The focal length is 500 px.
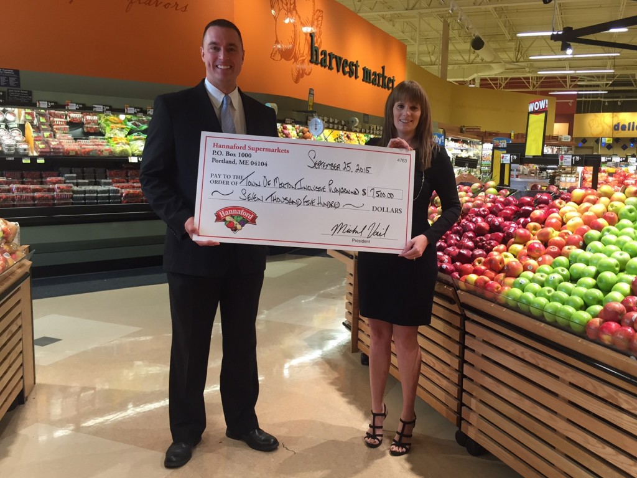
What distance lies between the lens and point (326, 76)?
28.8 ft

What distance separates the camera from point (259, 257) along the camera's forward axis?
89.7 inches

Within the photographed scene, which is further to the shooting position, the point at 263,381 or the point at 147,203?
the point at 147,203

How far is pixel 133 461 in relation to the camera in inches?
92.0

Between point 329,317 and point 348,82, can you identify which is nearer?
point 329,317

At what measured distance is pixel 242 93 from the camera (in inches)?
90.1

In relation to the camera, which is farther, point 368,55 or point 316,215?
point 368,55

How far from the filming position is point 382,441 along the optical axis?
2.54 metres

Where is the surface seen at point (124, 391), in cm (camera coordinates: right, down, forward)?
(-119, 93, 306)

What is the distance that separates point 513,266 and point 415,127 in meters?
0.85

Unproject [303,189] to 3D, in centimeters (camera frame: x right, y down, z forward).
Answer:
(-6, -21, 213)

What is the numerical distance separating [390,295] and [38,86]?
17.5 ft

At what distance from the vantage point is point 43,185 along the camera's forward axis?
569 cm

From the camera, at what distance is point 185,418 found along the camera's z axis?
2.36m

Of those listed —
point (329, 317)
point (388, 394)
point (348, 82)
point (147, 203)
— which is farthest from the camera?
point (348, 82)

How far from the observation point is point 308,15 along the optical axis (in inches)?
319

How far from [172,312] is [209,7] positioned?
548 centimetres

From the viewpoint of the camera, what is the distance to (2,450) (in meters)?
2.42

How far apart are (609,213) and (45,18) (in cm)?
591

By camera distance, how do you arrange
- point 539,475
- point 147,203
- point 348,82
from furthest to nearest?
point 348,82, point 147,203, point 539,475

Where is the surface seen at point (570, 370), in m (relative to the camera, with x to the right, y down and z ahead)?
(0.94, 0.49, 1.88)

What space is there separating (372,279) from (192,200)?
878 mm

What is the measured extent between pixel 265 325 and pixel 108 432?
1.89 metres
